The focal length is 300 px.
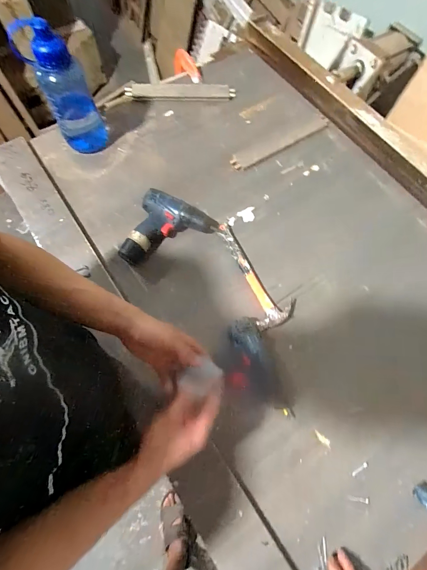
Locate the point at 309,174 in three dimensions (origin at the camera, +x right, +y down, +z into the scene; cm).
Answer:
(25.6, -29.5, 80.3)

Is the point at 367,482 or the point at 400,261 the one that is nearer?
the point at 367,482

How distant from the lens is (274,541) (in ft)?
1.60

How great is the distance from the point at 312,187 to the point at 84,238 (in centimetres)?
57.7

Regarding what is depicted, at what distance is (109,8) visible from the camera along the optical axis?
6.485 ft

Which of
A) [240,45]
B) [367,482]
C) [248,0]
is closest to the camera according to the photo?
[367,482]

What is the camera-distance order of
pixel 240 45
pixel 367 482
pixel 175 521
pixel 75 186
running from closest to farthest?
pixel 367 482, pixel 75 186, pixel 240 45, pixel 175 521

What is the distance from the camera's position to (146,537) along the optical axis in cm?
112.3

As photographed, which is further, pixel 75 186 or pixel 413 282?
pixel 75 186

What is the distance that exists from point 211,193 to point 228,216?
73 millimetres

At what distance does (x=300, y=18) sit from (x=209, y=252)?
1.13 meters

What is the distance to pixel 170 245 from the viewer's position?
0.69 m

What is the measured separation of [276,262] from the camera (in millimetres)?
698

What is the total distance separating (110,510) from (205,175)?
0.70 metres

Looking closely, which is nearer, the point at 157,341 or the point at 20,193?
the point at 157,341

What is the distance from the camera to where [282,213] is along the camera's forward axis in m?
0.75

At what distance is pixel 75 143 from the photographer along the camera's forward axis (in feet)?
2.53

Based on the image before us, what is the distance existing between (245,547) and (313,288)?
495 millimetres

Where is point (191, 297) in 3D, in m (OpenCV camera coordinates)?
(-0.050, 0.028, 0.665)

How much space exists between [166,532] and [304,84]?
163.1cm

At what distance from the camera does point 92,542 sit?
0.33 meters

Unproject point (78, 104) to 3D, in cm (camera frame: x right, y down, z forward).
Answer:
(-31.8, -42.4, 70.7)

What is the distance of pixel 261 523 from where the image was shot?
49.2cm
